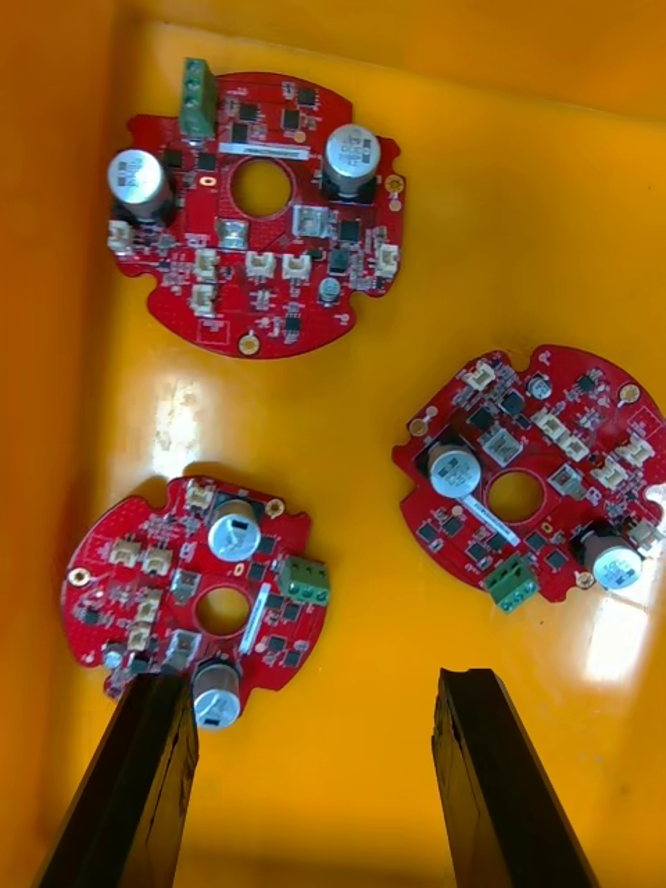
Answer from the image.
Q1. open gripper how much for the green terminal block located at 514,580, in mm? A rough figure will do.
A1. about 17 millimeters

